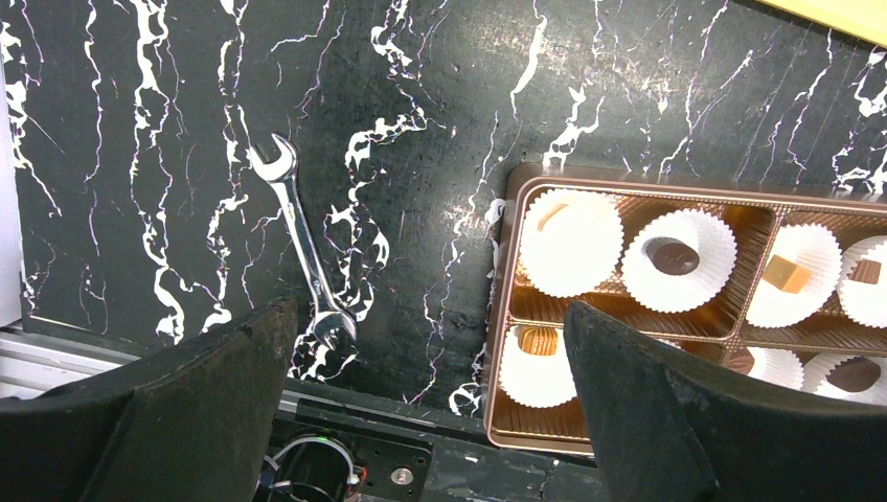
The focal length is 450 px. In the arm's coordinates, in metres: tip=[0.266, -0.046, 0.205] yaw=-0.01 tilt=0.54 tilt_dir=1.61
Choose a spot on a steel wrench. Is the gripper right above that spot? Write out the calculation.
Steel wrench: pixel (278, 173)
Spot straight below the gripper: (439, 194)
Gap right in the image: about -0.115 m
Gap up in the image: about 0.015 m
Image right, in the arm's axes = (cos(yaw), sin(yaw)) = (cos(-0.01), sin(-0.01)) = (1.000, -0.010)
Image up, in the arm's axes = (-sin(yaw), cos(yaw)) = (0.010, 1.000)
Move = gap right * image right + gap up * image up = -0.115 * (1.000, -0.010) + 0.015 * (0.010, 1.000) = (-0.115, 0.016) m
New position = tip + move = (0.266, -0.046) + (-0.115, 0.016) = (0.151, -0.030) m
Distance to move = sqrt((-0.115)^2 + 0.016^2) = 0.116 m
Lined up (within 0.02 m)? 0.116 >= 0.02, so no
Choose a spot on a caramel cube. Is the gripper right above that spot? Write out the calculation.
Caramel cube: pixel (787, 274)
Spot straight below the gripper: (439, 194)
Gap right in the image: about 0.247 m
Gap up in the image: about -0.051 m
Image right, in the arm's axes = (cos(yaw), sin(yaw)) = (cos(-0.01), sin(-0.01)) = (1.000, -0.010)
Image up, in the arm's axes = (-sin(yaw), cos(yaw)) = (0.010, 1.000)
Move = gap right * image right + gap up * image up = 0.247 * (1.000, -0.010) + (-0.051) * (0.010, 1.000) = (0.246, -0.053) m
New position = tip + move = (0.266, -0.046) + (0.246, -0.053) = (0.512, -0.099) m
Distance to move = sqrt(0.246^2 + (-0.053)^2) = 0.252 m
Lined up (within 0.02 m)? 0.252 >= 0.02, so no
